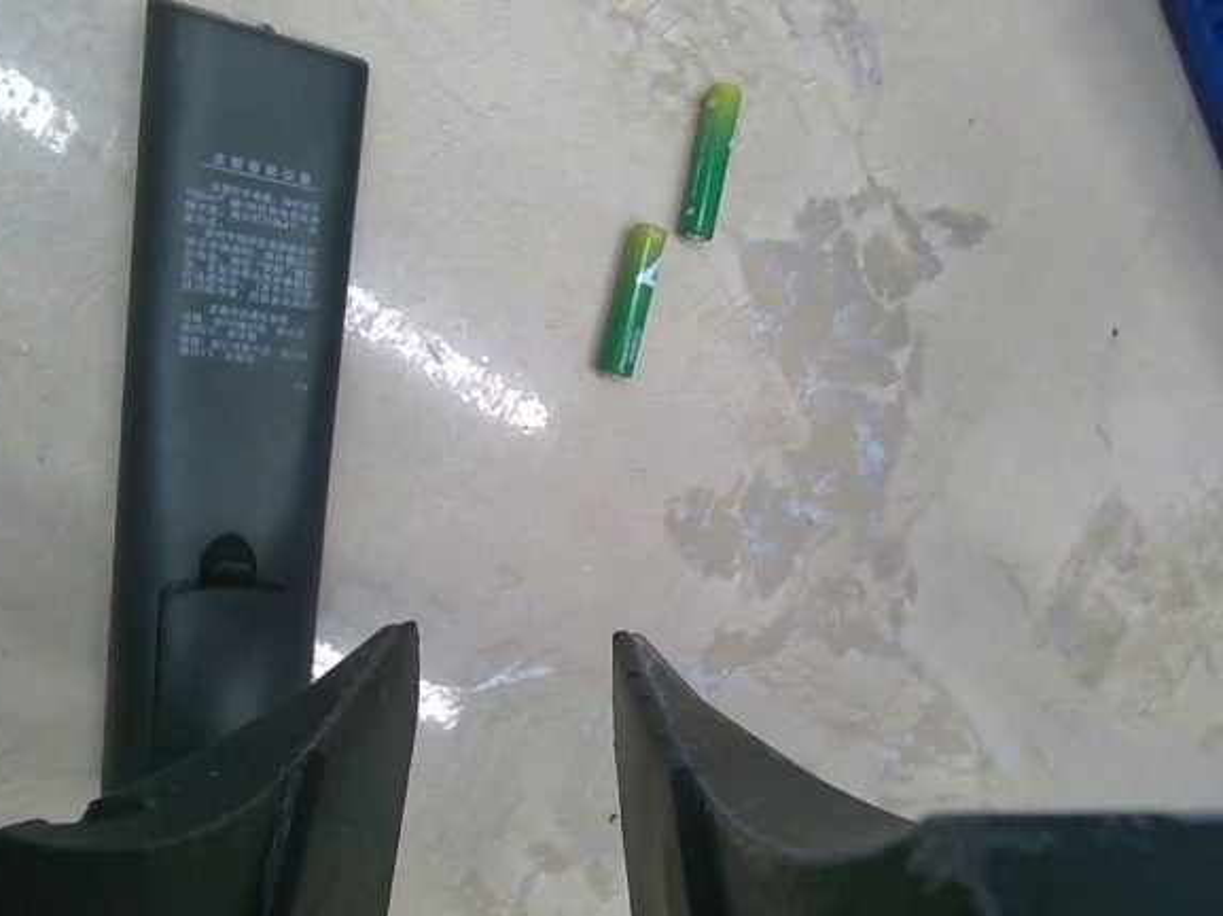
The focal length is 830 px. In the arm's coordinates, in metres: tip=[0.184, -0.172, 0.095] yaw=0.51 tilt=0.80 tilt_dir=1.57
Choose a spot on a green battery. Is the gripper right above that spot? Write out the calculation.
Green battery: at (721, 104)
Going straight down, the gripper lands at: (381, 559)
Offset right in the picture ≈ 0.099 m
Offset up in the picture ≈ 0.127 m
Picture right, in the arm's axes = (cos(yaw), sin(yaw)) = (cos(0.51), sin(0.51)) = (0.873, 0.488)
Picture up, in the arm's axes = (-sin(yaw), cos(yaw)) = (-0.488, 0.873)
Move = offset right × picture right + offset up × picture up = 0.099 × (0.873, 0.488) + 0.127 × (-0.488, 0.873) = (0.024, 0.159) m
Goal = tip + move = (0.184, -0.172) + (0.024, 0.159) = (0.208, -0.013) m
Distance to move = √(0.024² + 0.159²) = 0.161 m
Lined up (within 0.02 m)? 0.161 ≥ 0.02, so no
